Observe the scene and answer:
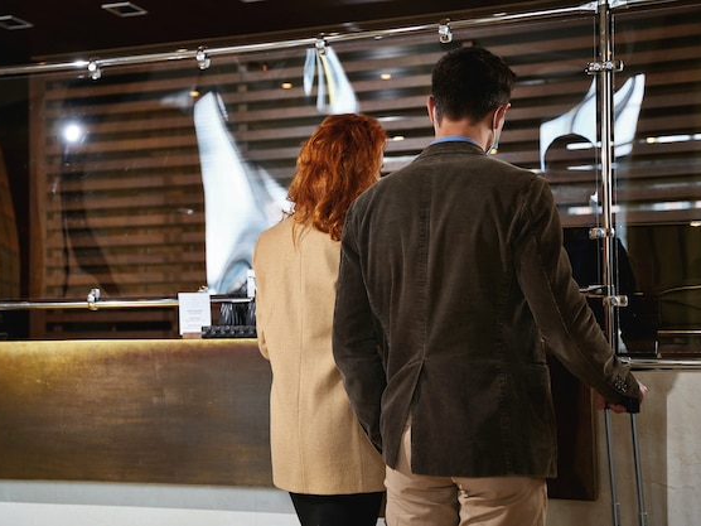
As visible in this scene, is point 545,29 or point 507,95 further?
point 545,29

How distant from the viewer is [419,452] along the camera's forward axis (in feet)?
6.24

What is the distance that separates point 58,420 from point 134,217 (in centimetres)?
105

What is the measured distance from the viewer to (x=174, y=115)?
4110 millimetres

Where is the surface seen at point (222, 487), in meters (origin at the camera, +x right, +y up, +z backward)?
(-0.45, -0.79, -3.44)

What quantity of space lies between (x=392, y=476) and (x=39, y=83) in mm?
2615

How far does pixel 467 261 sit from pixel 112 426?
6.34 feet

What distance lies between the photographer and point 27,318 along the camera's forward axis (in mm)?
4084

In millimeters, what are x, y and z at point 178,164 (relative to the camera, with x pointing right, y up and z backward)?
(-724, 414, -4126)

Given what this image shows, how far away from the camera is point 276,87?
3874mm

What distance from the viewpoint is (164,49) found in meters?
5.38

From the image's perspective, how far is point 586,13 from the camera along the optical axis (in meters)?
3.19

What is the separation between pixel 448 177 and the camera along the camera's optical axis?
6.35 feet

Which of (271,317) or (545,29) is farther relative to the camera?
(545,29)

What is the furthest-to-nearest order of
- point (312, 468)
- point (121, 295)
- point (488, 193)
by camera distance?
point (121, 295) > point (312, 468) > point (488, 193)

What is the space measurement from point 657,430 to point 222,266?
1.77 m

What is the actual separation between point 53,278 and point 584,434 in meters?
2.37

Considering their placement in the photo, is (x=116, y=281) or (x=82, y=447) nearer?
(x=82, y=447)

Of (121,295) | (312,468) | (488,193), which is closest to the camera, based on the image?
(488,193)

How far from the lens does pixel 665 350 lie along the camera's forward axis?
305cm

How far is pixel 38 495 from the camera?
12.0 feet

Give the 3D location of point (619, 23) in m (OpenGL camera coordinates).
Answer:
(0.86, 0.77, -3.16)

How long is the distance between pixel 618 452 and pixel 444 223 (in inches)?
56.8
